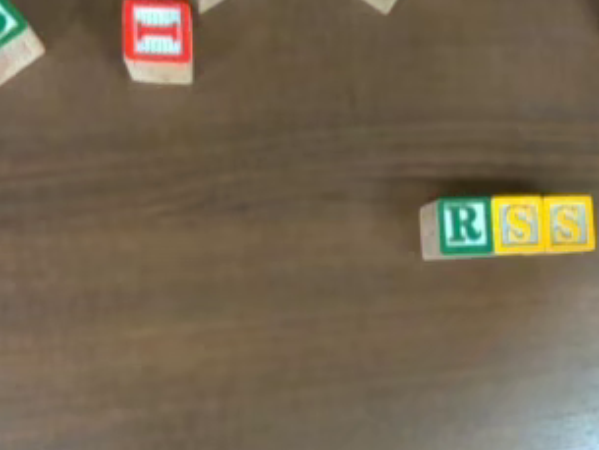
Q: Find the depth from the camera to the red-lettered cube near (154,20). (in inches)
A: About 11.9 in
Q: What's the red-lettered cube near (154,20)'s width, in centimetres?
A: About 3.0 cm
